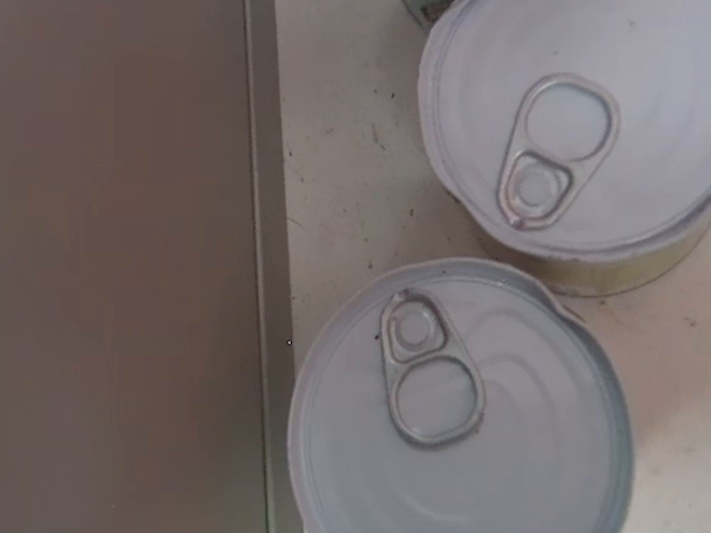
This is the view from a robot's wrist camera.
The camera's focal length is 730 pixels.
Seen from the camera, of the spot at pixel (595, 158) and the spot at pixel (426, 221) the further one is the spot at pixel (426, 221).
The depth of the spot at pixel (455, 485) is 15.6 centimeters.
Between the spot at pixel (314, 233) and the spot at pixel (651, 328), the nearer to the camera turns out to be the spot at pixel (651, 328).
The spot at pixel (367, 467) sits 16.1 centimeters from the camera.
